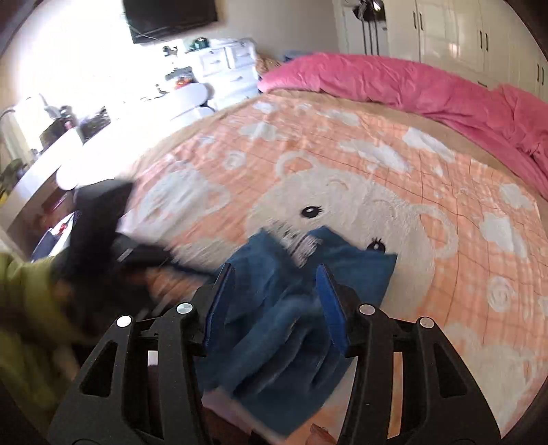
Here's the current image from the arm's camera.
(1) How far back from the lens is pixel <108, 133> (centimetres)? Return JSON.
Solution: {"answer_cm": 94.5}
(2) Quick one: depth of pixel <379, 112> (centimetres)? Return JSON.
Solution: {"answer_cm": 59.9}
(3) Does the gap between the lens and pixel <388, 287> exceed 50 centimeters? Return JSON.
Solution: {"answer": false}
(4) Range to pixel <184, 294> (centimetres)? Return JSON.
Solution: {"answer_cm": 27.4}
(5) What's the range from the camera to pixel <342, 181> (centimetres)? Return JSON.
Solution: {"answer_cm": 37.6}
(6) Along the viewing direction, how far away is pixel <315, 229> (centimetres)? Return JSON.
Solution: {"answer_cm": 29.7}
